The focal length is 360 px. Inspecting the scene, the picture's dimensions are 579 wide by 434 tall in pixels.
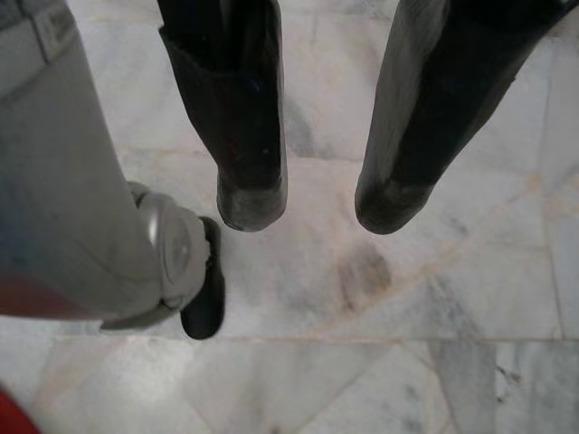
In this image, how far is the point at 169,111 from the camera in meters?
0.628

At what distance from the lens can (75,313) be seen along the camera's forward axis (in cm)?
18.1

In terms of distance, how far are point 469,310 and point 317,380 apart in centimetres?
28.7

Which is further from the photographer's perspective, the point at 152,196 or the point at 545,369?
the point at 545,369

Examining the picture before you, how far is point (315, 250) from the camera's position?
1.987 ft

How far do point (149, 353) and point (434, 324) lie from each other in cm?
46.3

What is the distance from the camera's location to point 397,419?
22.11 inches

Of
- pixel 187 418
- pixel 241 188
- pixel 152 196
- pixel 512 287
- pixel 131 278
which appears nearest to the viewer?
pixel 241 188

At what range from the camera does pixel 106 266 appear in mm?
179

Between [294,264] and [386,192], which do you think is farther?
[294,264]

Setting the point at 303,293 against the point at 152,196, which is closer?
the point at 152,196

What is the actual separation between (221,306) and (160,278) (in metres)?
0.342

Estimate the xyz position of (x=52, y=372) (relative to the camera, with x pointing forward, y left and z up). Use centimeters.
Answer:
(52.5, 35.6, -22.6)

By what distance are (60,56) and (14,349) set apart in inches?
22.42

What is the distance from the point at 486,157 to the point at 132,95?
66.2 centimetres

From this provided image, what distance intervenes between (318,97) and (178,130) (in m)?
0.261

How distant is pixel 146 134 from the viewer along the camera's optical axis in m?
0.615

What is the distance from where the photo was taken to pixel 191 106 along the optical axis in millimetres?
58

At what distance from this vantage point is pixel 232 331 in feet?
1.850

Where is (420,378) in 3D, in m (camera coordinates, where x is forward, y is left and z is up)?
(0.579, -0.209, -0.259)

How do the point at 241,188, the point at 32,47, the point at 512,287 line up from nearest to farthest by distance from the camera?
the point at 241,188
the point at 32,47
the point at 512,287

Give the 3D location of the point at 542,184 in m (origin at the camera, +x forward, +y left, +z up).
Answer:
(0.679, -0.480, 0.067)

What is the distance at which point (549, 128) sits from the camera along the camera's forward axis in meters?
0.710
